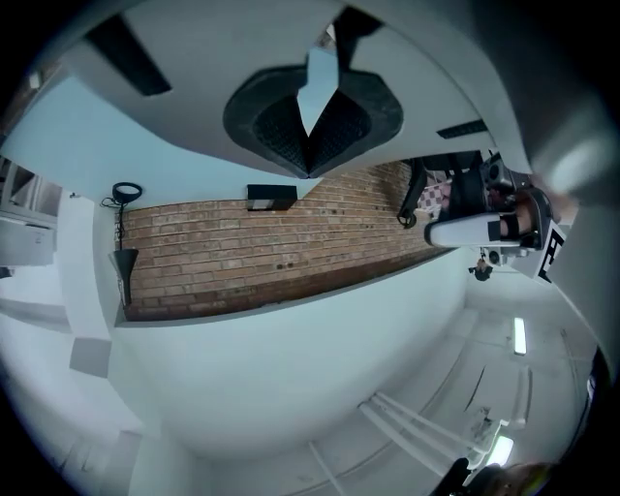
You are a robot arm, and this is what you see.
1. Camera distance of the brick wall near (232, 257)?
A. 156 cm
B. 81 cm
B
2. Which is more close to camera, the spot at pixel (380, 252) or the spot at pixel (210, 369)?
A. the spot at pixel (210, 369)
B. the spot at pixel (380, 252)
A
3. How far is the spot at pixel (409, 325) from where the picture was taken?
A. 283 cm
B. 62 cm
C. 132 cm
C
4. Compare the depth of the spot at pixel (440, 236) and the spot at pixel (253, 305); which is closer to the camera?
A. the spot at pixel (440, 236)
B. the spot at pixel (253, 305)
A
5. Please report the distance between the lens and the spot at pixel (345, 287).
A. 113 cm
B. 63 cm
A
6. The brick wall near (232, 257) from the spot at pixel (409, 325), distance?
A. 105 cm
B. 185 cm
B
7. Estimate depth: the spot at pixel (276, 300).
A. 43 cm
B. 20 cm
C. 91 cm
C
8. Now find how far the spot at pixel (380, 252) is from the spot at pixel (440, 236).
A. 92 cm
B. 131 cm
B
